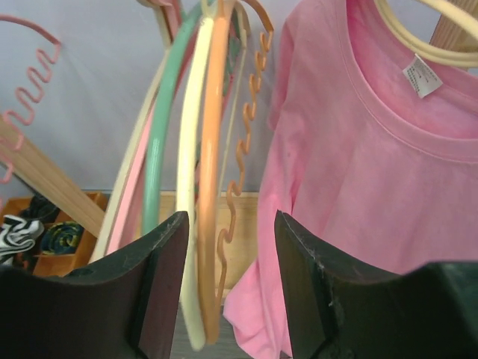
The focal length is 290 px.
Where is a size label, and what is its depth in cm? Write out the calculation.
Pixel: (422, 78)
Endpoints: (411, 64), (432, 91)
Span in the image = sqrt((432 - 411)**2 + (91 - 64)**2) = 34 px
True span ~ 2.9 cm
Distance = focal length * true span / span in the image = 290 * 2.9 / 34 = 24.7 cm
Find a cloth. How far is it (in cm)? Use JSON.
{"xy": [372, 164], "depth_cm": 30.0}
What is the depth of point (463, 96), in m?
0.213
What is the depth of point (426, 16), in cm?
22.3
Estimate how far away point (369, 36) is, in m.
0.272
